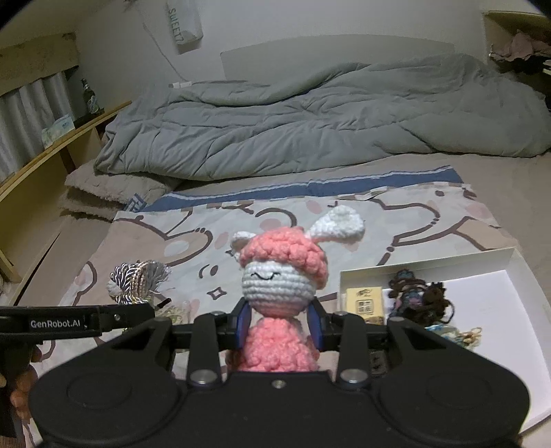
At what distance from the camera does the white open box at <496, 293> appear, in centimetres?
Answer:
About 29.2 cm
Report the depth value at the spot at pixel <449, 274>. Report lengths in centimetres.
Answer:
About 33.4 cm
From the camera's point of view, which is nearer: the small tan card box at <364, 300> or the crocheted pink-and-white bunny doll at <281, 279>?
Answer:
The crocheted pink-and-white bunny doll
Measure the small tan card box at <364, 300> to the crocheted pink-and-white bunny doll at <281, 279>, straight line. Report lengths in centimetres.
Answer:
About 25.2 cm
